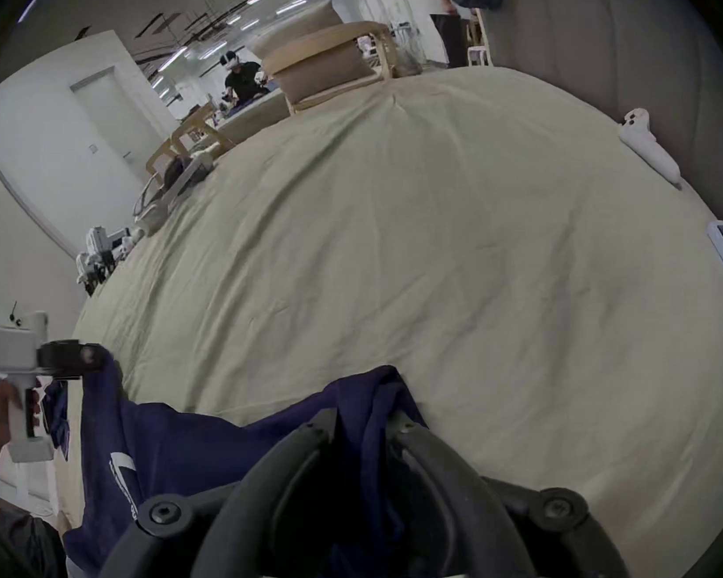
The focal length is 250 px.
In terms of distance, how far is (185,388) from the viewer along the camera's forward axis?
168 millimetres

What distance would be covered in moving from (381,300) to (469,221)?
0.087 m

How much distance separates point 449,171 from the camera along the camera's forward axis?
0.204 metres

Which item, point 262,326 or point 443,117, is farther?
point 443,117

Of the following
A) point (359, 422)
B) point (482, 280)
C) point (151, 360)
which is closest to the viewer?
point (359, 422)

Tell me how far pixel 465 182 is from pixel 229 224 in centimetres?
28.0

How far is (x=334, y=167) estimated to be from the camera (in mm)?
277

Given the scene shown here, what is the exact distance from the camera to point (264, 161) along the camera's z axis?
1.318 feet

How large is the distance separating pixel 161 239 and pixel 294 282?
0.457 meters

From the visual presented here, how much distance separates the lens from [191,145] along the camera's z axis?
4.889ft

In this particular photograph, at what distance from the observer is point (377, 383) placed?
11.0 cm

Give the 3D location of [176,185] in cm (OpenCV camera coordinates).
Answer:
(-48.1, -27.9, 50.5)

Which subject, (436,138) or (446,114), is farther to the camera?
(446,114)

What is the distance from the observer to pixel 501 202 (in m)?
0.165

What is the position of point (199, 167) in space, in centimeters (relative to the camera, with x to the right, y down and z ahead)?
(-46.0, -35.6, 56.9)

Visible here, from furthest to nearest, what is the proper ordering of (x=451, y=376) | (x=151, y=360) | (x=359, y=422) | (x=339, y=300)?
(x=151, y=360) > (x=339, y=300) > (x=451, y=376) > (x=359, y=422)

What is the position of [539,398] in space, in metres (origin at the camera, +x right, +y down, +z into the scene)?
(0.086, 0.051, 0.092)

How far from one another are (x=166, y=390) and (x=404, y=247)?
24.6cm

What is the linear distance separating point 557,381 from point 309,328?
0.485 feet

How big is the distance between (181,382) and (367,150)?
31.9 cm

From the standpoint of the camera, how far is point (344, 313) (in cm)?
15.7

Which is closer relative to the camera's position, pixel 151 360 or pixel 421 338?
pixel 421 338

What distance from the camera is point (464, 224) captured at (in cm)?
16.5
